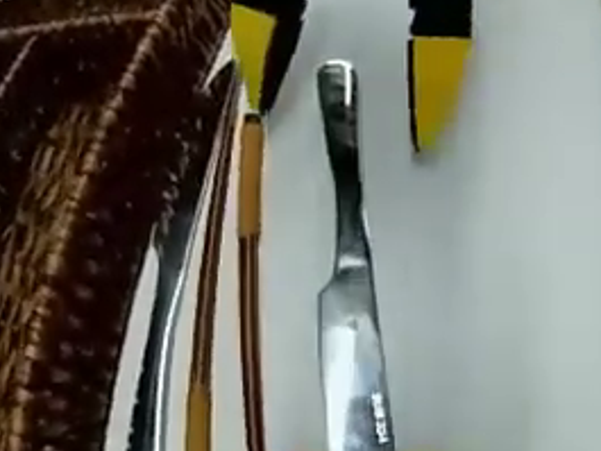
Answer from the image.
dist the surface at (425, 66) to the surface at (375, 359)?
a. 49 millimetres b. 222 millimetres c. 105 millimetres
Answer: c
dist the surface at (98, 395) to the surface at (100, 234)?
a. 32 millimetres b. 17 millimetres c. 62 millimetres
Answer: c
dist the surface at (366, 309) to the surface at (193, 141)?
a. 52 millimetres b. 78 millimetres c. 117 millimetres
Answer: c
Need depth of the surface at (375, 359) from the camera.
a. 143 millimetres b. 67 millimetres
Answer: a
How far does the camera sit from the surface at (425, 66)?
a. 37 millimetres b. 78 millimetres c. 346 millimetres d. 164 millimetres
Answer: d
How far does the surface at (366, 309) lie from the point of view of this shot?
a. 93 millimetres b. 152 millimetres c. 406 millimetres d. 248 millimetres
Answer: b
